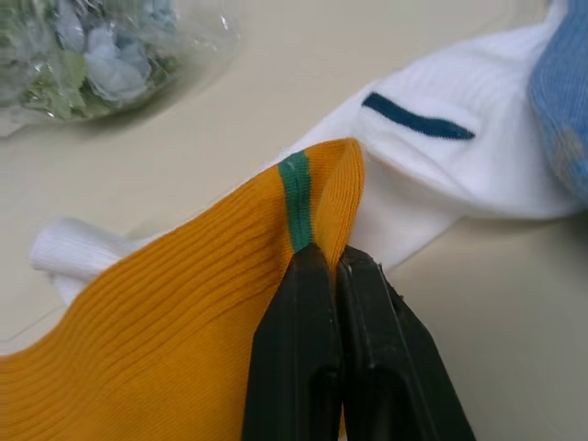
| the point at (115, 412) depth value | 10 cm |
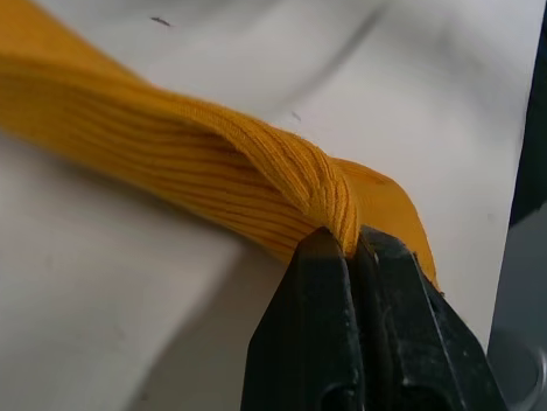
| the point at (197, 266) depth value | 12 cm |
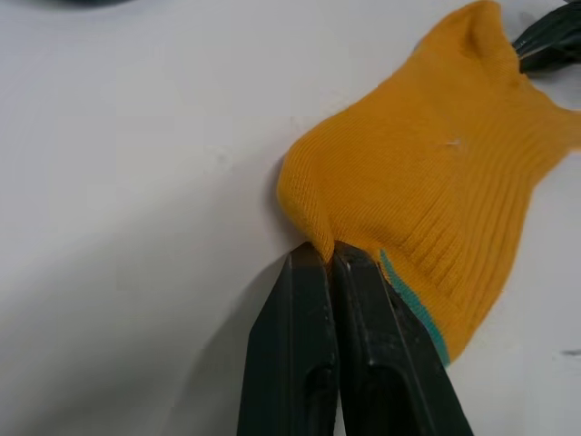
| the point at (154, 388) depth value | 8 cm |
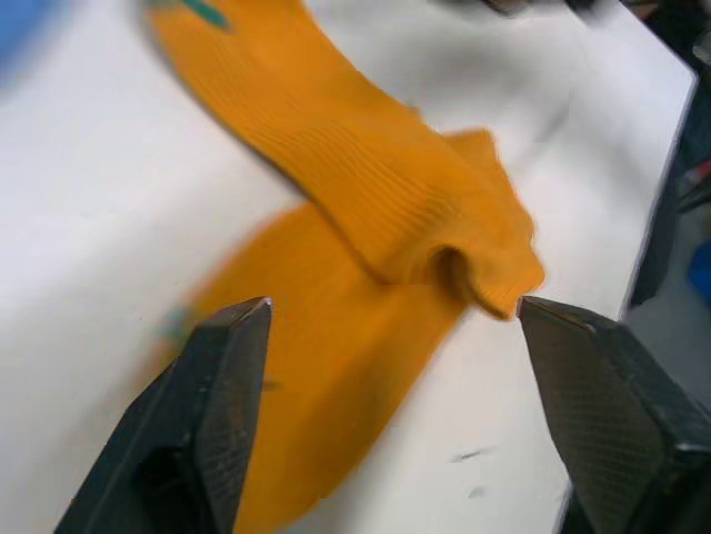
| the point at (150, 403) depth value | 6 cm |
